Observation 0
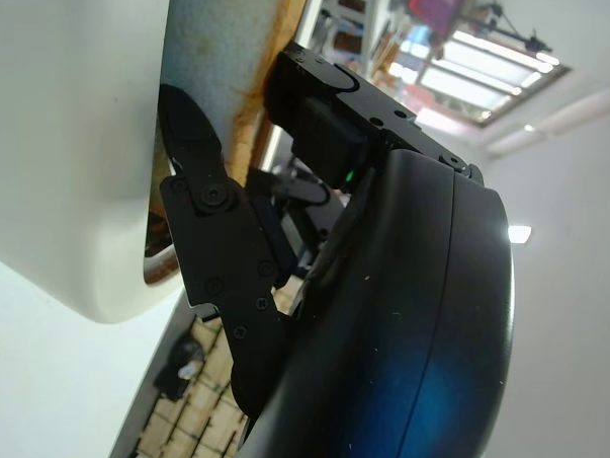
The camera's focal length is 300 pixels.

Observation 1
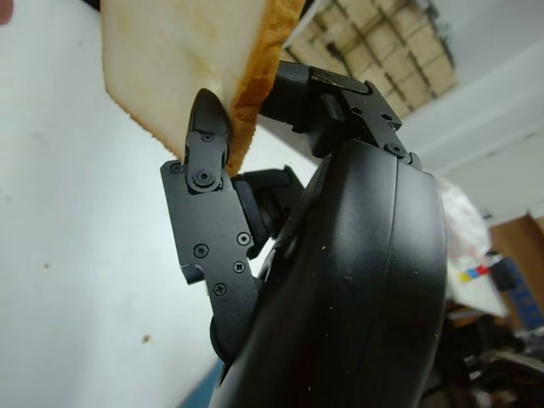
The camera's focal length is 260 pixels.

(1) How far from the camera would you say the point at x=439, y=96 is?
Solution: Approximately 2.82 meters
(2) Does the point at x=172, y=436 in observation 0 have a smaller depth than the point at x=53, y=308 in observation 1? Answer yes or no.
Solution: No
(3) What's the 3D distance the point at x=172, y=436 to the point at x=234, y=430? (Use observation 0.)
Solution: Approximately 0.67 meters
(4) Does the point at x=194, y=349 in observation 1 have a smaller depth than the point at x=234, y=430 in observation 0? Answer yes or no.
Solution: Yes
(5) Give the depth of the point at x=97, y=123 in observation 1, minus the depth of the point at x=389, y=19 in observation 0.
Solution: -0.92 meters
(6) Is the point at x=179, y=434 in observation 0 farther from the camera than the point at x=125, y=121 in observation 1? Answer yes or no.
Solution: Yes
